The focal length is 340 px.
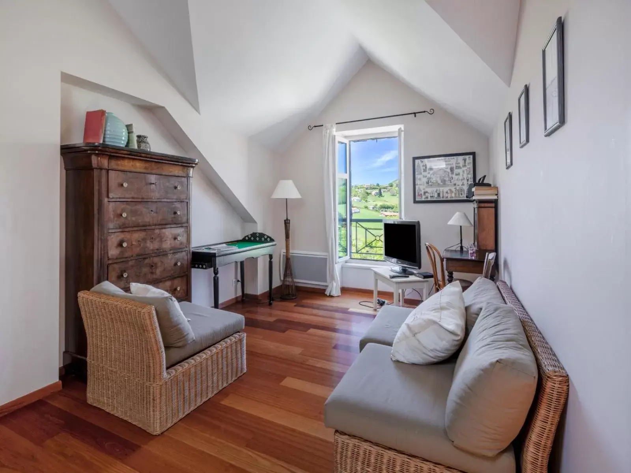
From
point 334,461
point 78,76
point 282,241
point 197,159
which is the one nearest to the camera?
point 334,461

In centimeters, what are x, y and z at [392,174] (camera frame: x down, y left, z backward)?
(-90, -111, -490)

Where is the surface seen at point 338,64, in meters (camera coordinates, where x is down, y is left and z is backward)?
(-2.07, -0.28, -4.07)

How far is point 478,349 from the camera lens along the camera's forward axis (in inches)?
52.5

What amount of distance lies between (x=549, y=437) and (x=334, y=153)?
13.3 ft

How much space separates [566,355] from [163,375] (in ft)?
6.16

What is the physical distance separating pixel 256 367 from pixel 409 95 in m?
3.70

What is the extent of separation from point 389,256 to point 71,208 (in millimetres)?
3282

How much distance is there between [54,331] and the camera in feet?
7.50

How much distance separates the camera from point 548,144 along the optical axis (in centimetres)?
136

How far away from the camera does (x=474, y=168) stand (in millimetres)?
4051

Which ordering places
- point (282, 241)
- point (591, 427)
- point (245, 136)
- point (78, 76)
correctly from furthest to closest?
1. point (282, 241)
2. point (245, 136)
3. point (78, 76)
4. point (591, 427)

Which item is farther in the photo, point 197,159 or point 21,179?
point 197,159

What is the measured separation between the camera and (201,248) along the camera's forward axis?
368 centimetres

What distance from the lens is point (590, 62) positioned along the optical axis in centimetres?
92

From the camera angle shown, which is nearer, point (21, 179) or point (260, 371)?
point (21, 179)

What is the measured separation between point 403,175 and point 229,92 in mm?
2393

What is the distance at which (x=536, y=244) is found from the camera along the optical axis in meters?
1.59

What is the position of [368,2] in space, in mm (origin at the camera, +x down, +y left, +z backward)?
(-1760, -400, -2557)

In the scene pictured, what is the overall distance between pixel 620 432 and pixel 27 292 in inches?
113

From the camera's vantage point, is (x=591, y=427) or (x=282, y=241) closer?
(x=591, y=427)

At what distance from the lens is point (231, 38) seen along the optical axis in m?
2.90

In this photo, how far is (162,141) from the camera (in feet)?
11.0
